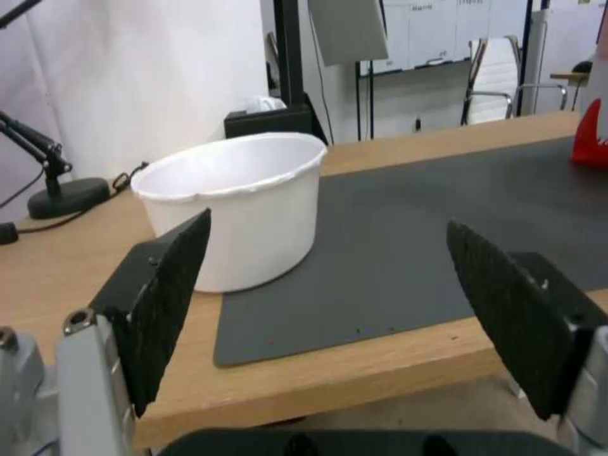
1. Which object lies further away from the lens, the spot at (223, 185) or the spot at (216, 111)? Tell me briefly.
The spot at (216, 111) is deeper.
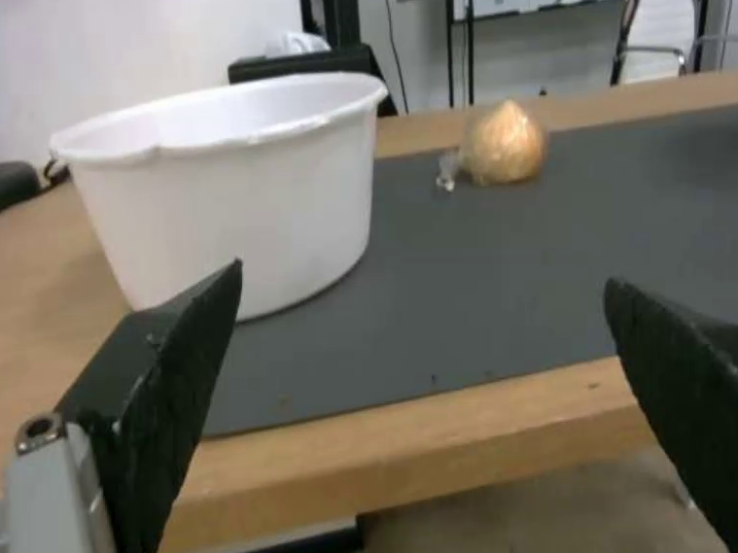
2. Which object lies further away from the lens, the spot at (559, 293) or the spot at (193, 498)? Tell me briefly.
The spot at (559, 293) is deeper.
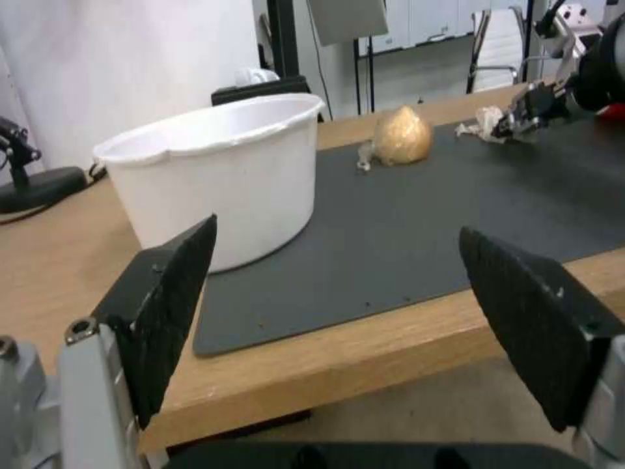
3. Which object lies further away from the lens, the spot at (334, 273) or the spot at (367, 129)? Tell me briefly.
The spot at (367, 129) is deeper.
